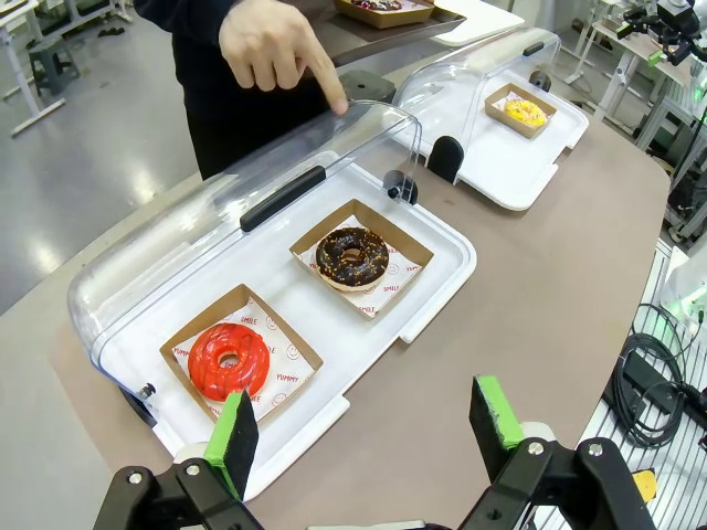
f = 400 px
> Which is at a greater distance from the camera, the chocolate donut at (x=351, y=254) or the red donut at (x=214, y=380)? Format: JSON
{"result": "chocolate donut"}
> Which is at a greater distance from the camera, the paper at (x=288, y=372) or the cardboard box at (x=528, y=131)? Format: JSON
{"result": "cardboard box"}
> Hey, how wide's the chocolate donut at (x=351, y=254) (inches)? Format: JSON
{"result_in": 3.5}
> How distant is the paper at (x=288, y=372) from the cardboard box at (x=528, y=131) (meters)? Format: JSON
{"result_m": 0.639}
